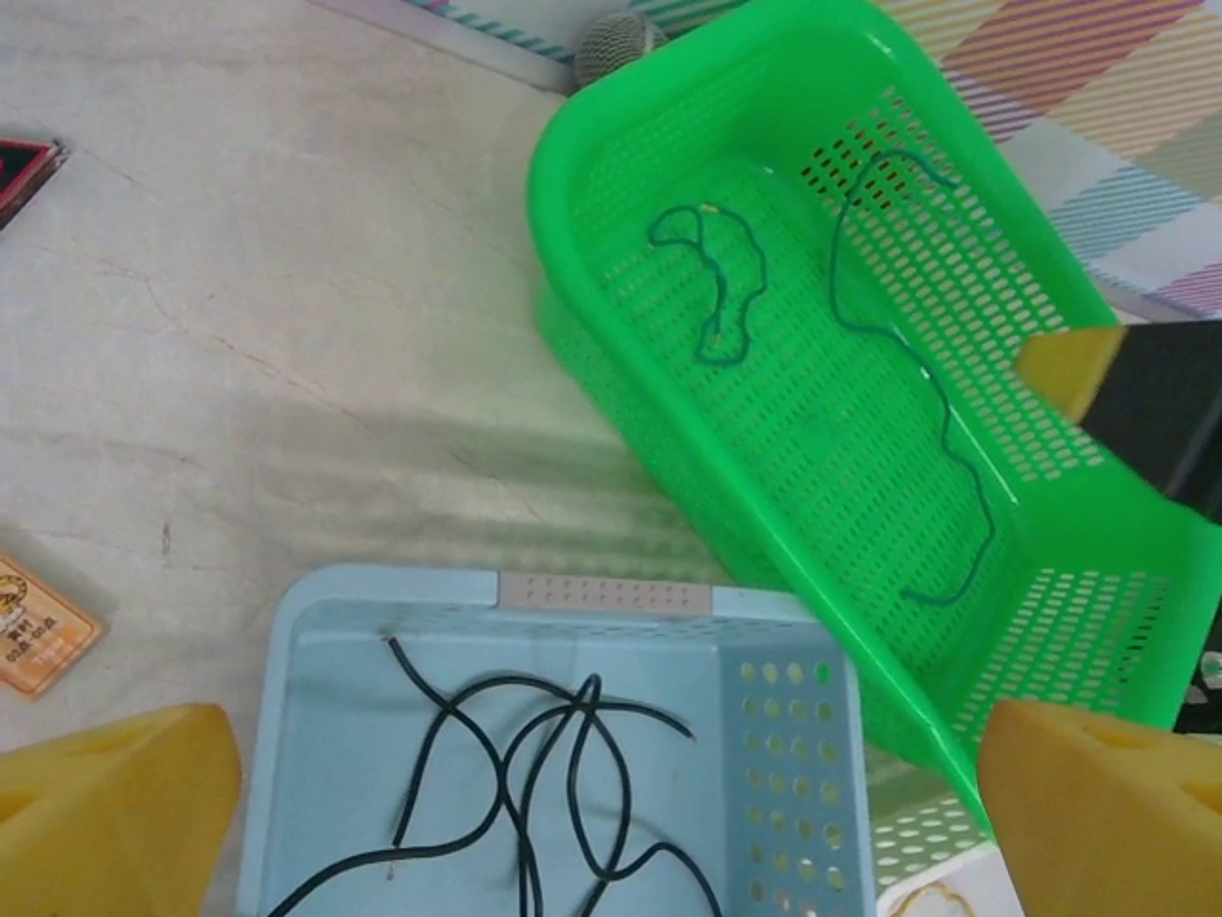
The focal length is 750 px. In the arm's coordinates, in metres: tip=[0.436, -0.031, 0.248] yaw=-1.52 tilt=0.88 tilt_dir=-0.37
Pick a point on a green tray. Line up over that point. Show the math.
Green tray: pixel (799, 453)
Going straight down, the gripper lands at: (345, 723)
Offset right in the picture ≈ 0.221 m
Offset up in the picture ≈ 0.136 m
Picture right, in the arm's axes = (cos(yaw), sin(yaw)) = (cos(-1.52), sin(-1.52)) = (0.051, -0.999)
Picture up, in the arm's axes = (-sin(yaw), cos(yaw)) = (0.999, 0.051)
Move = offset right * picture right + offset up * picture up = 0.221 * (0.051, -0.999) + 0.136 * (0.999, 0.051) = (0.147, -0.214) m
New position = tip + move = (0.436, -0.031) + (0.147, -0.214) = (0.583, -0.245) m
Length of the move = sqrt(0.147^2 + (-0.214)^2) = 0.260 m
Lined up before the move (within 0.02 m)? 0.260 >= 0.02, so no
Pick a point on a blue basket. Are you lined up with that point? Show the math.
Blue basket: pixel (760, 797)
Going straight down, the gripper lands at: (345, 723)
Offset right in the picture ≈ 0.169 m
Offset up in the picture ≈ -0.031 m
Picture right, in the arm's axes = (cos(yaw), sin(yaw)) = (cos(-1.52), sin(-1.52)) = (0.051, -0.999)
Picture up, in the arm's axes = (-sin(yaw), cos(yaw)) = (0.999, 0.051)
Move = offset right * picture right + offset up * picture up = 0.169 * (0.051, -0.999) + (-0.031) * (0.999, 0.051) = (-0.022, -0.170) m
New position = tip + move = (0.436, -0.031) + (-0.022, -0.170) = (0.414, -0.201) m
Length of the move = sqrt((-0.022)^2 + (-0.170)^2) = 0.171 m
Lined up (within 0.02 m)? 0.171 >= 0.02, so no
